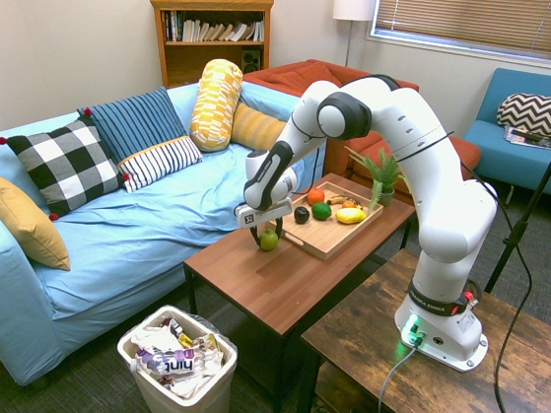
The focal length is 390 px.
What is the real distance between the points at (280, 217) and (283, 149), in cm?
39.8
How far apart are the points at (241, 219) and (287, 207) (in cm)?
16.9
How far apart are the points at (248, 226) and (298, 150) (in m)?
0.40
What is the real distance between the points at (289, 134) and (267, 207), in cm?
23.2
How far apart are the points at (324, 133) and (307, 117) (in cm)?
6.2
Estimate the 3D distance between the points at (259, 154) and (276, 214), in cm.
23.8
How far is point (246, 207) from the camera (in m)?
1.30
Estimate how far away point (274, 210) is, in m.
1.33
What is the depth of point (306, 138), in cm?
98.5
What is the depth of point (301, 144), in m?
1.00
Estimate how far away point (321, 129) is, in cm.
96.1
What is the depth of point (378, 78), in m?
0.87
